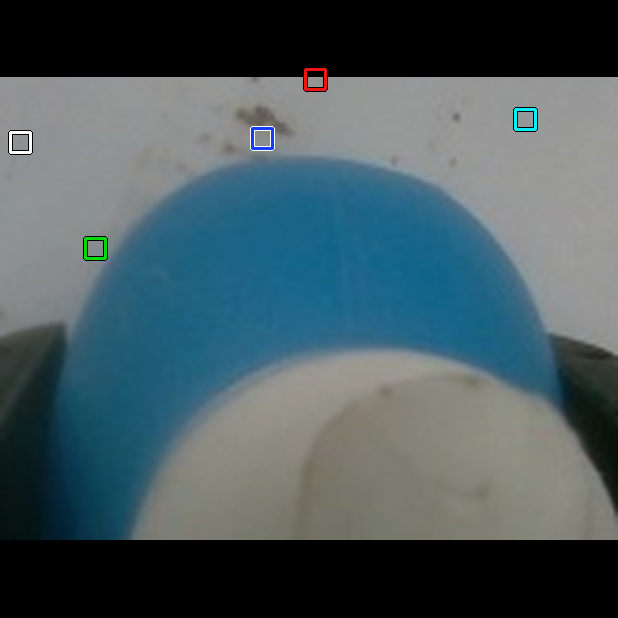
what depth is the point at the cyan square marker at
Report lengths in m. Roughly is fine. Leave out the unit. 0.25
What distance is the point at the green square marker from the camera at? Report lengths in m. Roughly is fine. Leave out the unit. 0.23
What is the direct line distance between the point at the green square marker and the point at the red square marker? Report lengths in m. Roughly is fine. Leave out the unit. 0.08
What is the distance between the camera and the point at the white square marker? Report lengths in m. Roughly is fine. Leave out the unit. 0.23
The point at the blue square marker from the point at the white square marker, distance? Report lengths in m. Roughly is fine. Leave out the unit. 0.07
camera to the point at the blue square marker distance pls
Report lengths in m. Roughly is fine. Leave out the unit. 0.24
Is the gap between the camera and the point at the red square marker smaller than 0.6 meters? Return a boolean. True
